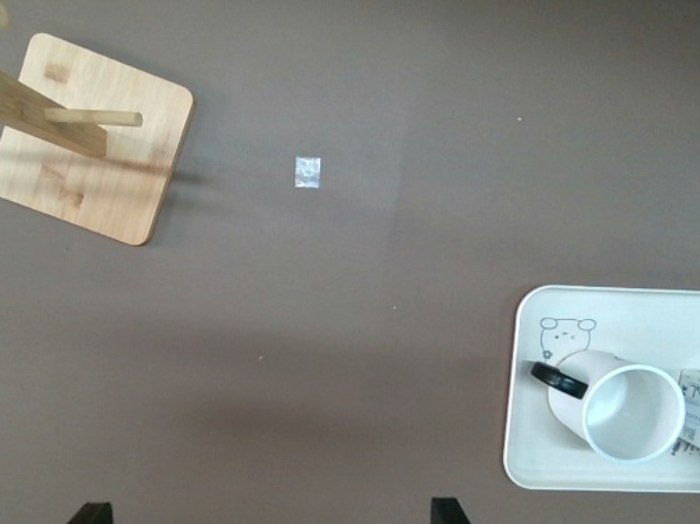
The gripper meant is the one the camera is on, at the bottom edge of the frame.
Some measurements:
how far left right up down to get on the small pale scrap at (307, 165)
Use centimeters. Number only. Positive means right and down.
=> 1, -17
What distance separates the small pale scrap at (307, 165) from the camera, in centimeters? Number only.
=> 53
